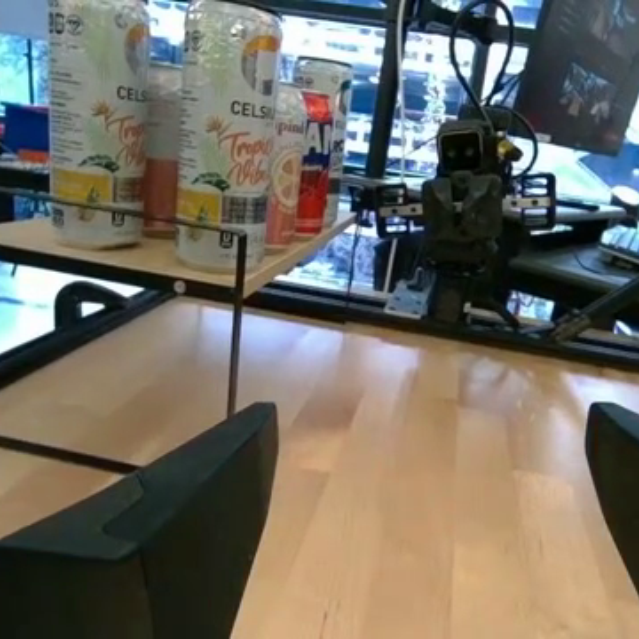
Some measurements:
Compute the distance along the gripper's forward axis from the finger tips to the red can at 318,139.
A. 19.9 centimeters
B. 81.0 centimeters
C. 40.1 centimeters
C.
Is the red can at 318,139 found on the right side of the jaws from the camera's view?
A. Yes
B. No
B.
